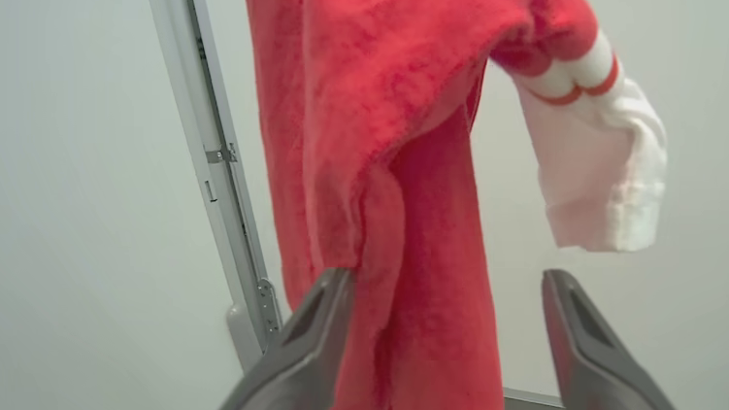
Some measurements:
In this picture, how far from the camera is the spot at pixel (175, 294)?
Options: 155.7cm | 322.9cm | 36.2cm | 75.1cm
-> 75.1cm
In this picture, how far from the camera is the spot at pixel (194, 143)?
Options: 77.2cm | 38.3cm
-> 77.2cm
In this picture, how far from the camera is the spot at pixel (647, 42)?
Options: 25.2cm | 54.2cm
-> 54.2cm
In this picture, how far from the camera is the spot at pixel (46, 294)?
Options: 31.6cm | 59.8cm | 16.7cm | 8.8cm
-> 59.8cm
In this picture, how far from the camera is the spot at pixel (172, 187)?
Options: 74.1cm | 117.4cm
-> 74.1cm
